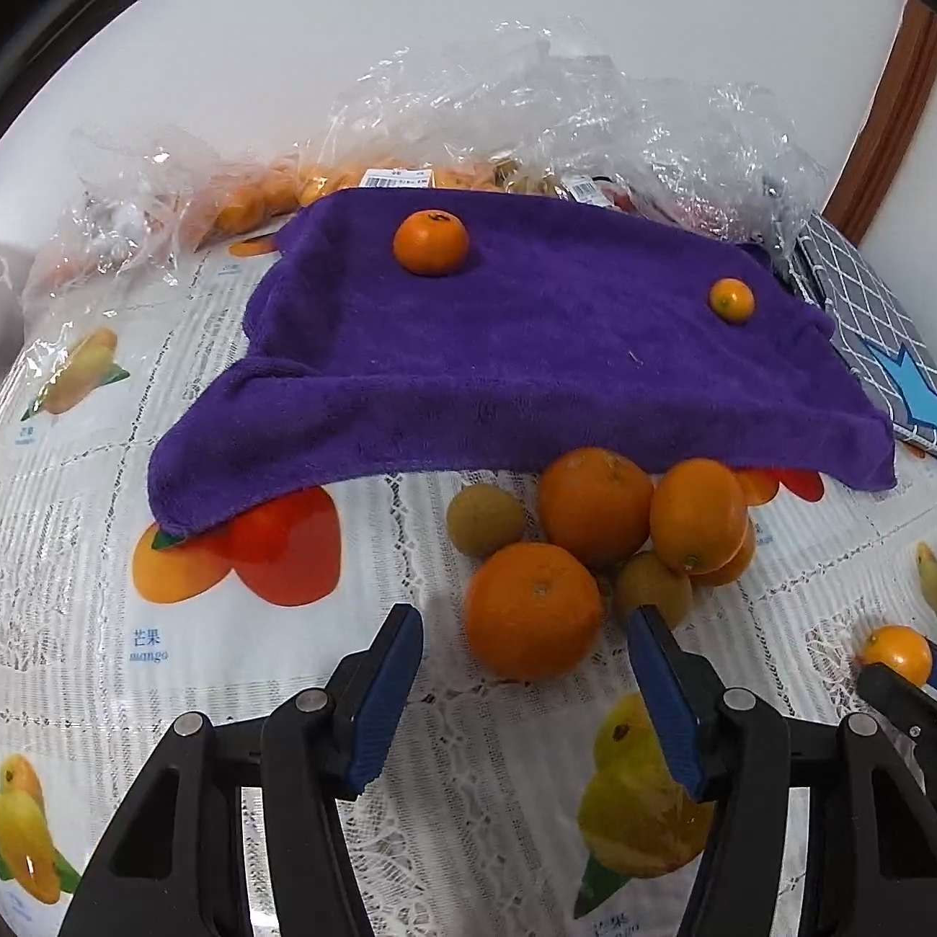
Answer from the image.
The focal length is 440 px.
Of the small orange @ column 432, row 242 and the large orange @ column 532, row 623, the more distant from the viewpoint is the small orange.
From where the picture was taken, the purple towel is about 0.22 metres away.
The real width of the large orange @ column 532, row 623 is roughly 0.04 metres.
